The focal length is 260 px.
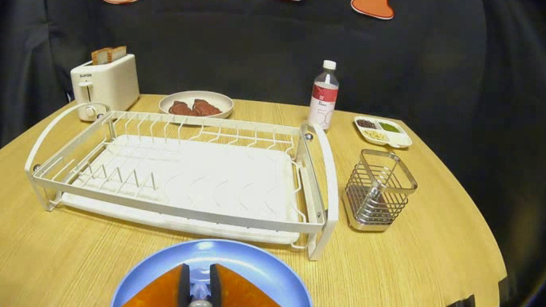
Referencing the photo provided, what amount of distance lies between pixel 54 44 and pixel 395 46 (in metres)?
1.20

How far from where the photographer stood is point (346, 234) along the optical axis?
33.2cm

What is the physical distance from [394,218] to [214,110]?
0.48 meters

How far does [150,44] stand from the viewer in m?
0.73

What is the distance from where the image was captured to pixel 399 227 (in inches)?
14.02

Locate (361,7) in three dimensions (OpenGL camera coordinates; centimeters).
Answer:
(32.6, 52.4, -68.5)

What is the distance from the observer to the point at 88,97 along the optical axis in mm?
483

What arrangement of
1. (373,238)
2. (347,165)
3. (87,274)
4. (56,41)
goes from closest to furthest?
1. (87,274)
2. (373,238)
3. (347,165)
4. (56,41)

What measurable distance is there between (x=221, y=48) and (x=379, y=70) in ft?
1.72

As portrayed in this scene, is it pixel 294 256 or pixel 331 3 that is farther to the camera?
pixel 331 3

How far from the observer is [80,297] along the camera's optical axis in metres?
0.18

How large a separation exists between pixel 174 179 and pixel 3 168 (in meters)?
0.37

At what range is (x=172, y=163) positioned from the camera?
41.9cm

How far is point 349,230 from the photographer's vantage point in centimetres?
34.0

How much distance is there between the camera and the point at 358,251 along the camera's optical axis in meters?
0.31

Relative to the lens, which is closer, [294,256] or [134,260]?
[134,260]

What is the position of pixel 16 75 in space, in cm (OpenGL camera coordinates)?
(-82.3, 33.0, -52.2)

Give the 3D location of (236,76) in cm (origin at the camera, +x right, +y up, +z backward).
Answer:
(-10.6, 28.2, -81.2)

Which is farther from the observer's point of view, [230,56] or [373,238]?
[230,56]

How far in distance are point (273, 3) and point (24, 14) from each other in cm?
84.2

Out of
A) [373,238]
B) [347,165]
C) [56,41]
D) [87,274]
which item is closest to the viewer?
[87,274]

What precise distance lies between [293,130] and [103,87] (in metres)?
0.43

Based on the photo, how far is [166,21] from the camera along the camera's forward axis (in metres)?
0.69
